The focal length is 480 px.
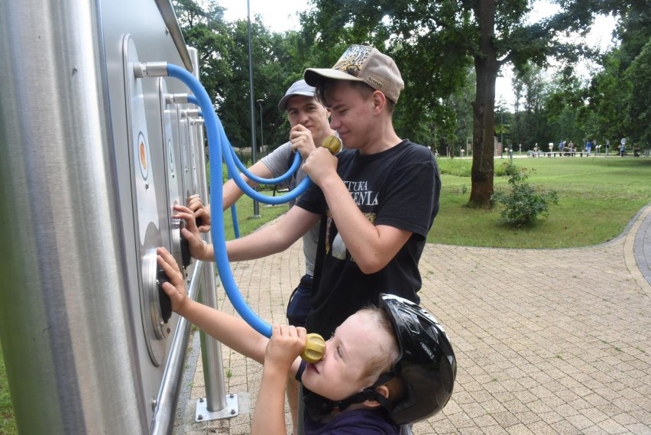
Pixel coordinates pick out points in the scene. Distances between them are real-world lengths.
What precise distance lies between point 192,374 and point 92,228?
3503 millimetres

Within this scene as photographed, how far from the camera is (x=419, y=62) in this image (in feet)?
40.2

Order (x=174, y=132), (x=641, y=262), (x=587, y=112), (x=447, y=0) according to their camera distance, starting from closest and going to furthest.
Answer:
(x=174, y=132) < (x=641, y=262) < (x=447, y=0) < (x=587, y=112)

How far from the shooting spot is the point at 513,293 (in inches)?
227

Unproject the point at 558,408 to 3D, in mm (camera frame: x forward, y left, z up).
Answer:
(3254, -1592, -1303)

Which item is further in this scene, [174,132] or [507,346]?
[507,346]

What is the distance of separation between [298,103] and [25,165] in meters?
1.89

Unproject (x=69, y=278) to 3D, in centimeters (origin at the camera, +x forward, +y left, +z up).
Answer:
(55, 30, -7)

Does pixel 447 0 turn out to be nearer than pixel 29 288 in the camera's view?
No

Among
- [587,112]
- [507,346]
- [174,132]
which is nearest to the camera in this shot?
[174,132]

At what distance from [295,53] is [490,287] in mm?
12096

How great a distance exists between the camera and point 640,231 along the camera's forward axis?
9289 mm

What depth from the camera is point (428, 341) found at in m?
1.20

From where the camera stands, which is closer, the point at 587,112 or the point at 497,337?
the point at 497,337

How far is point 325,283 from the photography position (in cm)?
161

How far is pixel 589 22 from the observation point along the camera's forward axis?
10.5 m

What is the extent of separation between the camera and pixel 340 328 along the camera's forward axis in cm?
124

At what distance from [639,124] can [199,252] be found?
3678 cm

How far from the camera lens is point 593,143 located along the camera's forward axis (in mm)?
57312

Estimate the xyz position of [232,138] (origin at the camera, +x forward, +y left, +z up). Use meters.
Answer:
(36.09, 7.02, 5.95)

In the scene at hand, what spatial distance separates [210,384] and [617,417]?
266 centimetres

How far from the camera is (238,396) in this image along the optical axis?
3.37 metres

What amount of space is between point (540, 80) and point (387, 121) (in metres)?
82.6
